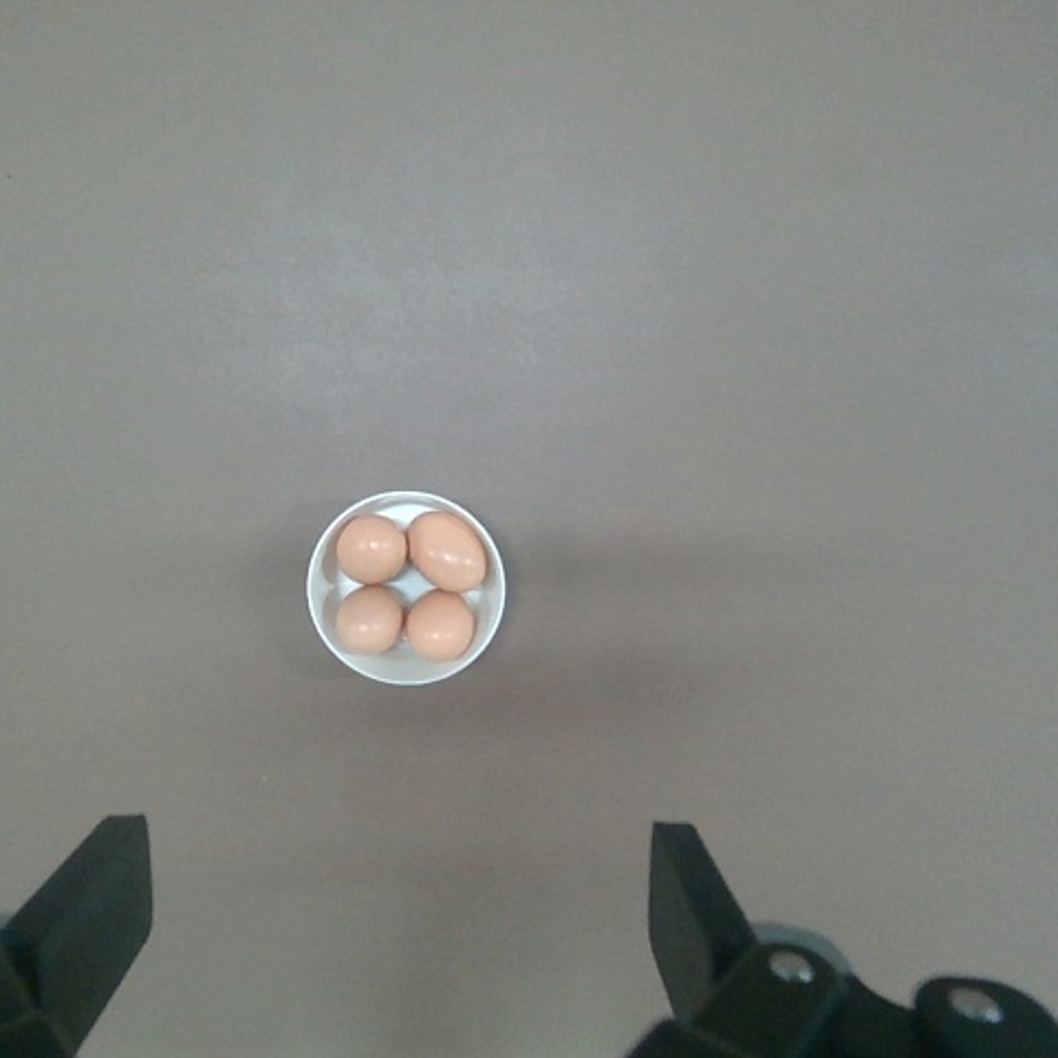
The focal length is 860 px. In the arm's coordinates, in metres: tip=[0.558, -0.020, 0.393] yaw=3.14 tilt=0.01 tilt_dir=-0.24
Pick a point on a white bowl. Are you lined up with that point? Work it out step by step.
White bowl: at (397, 666)
Where the gripper would land: (445, 565)
Error right in the image ≈ -0.030 m
Error up in the image ≈ -0.062 m
Image right, in the arm's axes = (cos(yaw), sin(yaw)) = (cos(3.14), sin(3.14)) = (-1.000, 0.002)
Image up, in the arm's axes = (-sin(yaw), cos(yaw)) = (-0.002, -1.000)
Move = error right × image right + error up × image up = -0.030 × (-1.000, 0.002) + (-0.062) × (-0.002, -1.000) = (0.030, 0.062) m
New position = tip + move = (0.558, -0.020) + (0.030, 0.062) = (0.588, 0.042) m
Length of the move = √(0.030² + 0.062²) = 0.069 m
Lined up (within 0.02 m)? 0.069 ≥ 0.02, so no
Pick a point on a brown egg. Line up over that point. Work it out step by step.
Brown egg: at (446, 552)
Where the gripper would land: (445, 565)
Error right in the image ≈ 0.001 m
Error up in the image ≈ 0.009 m
Image right, in the arm's axes = (cos(yaw), sin(yaw)) = (cos(3.14), sin(3.14)) = (-1.000, 0.002)
Image up, in the arm's axes = (-sin(yaw), cos(yaw)) = (-0.002, -1.000)
Move = error right × image right + error up × image up = 0.001 × (-1.000, 0.002) + 0.009 × (-0.002, -1.000) = (-0.001, -0.009) m
New position = tip + move = (0.558, -0.020) + (-0.001, -0.009) = (0.557, -0.029) m
Length of the move = √((-0.001)² + (-0.009)²) = 0.009 m
Lined up before the move (within 0.02 m)? 0.009 < 0.02, so yes
